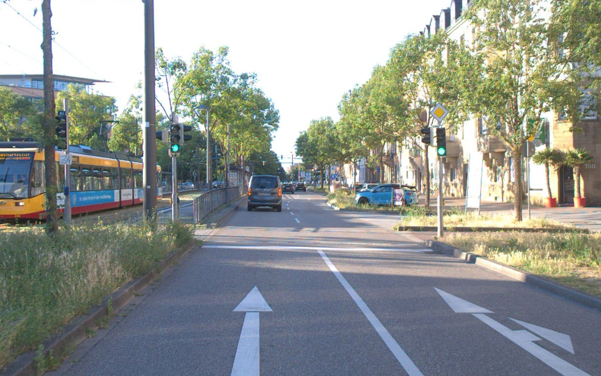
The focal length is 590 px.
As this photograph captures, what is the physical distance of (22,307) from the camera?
595 cm

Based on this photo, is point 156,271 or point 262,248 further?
point 262,248

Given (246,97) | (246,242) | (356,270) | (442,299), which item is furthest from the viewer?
(246,97)

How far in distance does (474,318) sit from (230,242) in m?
9.24

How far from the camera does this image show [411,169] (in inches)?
2849

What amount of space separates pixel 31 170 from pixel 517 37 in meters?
18.8

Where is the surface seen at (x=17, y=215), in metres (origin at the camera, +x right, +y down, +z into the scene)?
(-10.93, 1.00, 22.60)

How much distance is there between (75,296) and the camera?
664 centimetres

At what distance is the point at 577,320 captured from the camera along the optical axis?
701 cm

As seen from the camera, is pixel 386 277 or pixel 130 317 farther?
pixel 386 277

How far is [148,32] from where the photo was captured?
13711 mm

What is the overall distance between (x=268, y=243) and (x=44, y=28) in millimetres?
8004

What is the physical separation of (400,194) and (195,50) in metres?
13.2

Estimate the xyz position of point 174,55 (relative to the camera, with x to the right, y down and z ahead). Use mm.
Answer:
(-4254, -4256, 19915)

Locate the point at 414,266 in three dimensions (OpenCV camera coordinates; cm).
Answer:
(220, 144, 1151)

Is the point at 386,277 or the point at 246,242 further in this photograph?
the point at 246,242

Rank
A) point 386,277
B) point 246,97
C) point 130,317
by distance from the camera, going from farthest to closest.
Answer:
point 246,97 → point 386,277 → point 130,317

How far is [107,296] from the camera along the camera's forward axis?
6933 millimetres

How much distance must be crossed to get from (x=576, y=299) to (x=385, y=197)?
31657 mm

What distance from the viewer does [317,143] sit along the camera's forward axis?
73.3 metres

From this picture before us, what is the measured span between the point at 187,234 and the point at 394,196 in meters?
20.8

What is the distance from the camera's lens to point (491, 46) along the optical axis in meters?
21.7

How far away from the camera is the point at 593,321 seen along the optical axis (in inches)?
275
